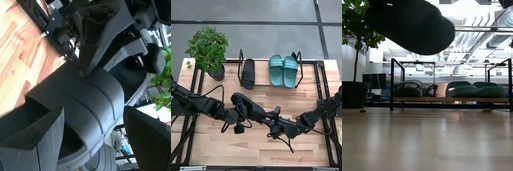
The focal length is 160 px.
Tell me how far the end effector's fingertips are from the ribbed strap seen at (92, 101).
Around 4.1 cm, I'd say.
